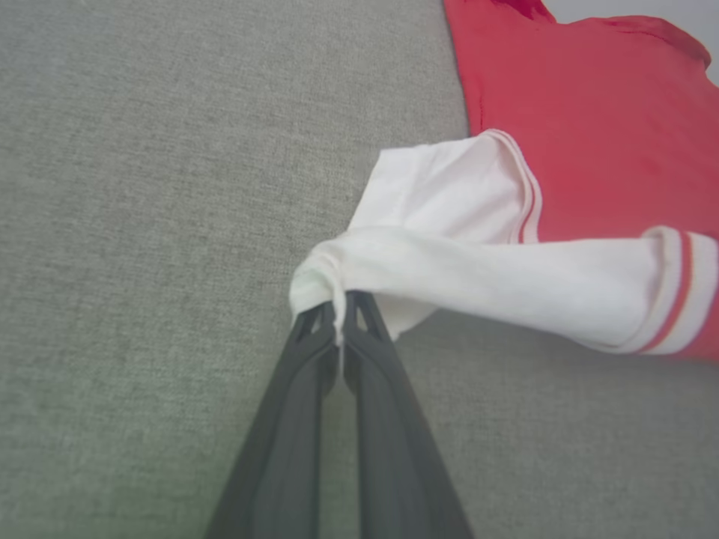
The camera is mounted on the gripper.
Seen from the camera, pixel (86,332) lies at a depth of 107 mm.
Pixel (188,330) sits 115 mm from the camera.
Pixel (392,67) lies at roughly 210 mm from the camera.
The camera sees pixel (129,31) at a depth of 170 mm.
Comparing how far pixel (658,171) and pixel (17,335) are from the camera, the farther is pixel (658,171).
Seen from the camera, pixel (58,387) lies at a depth of 100 mm.
